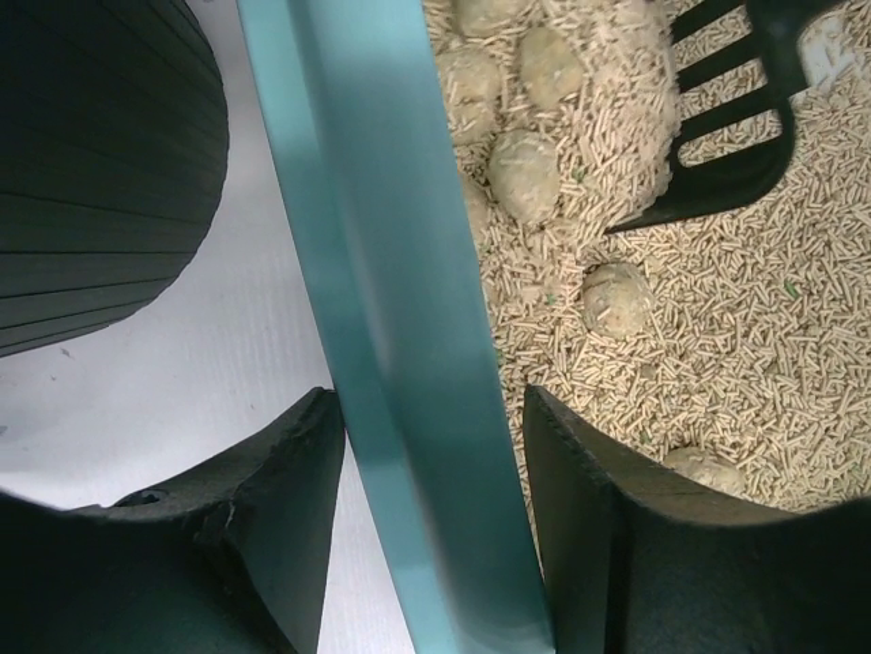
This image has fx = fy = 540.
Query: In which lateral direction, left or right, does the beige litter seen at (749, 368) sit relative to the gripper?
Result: Right.
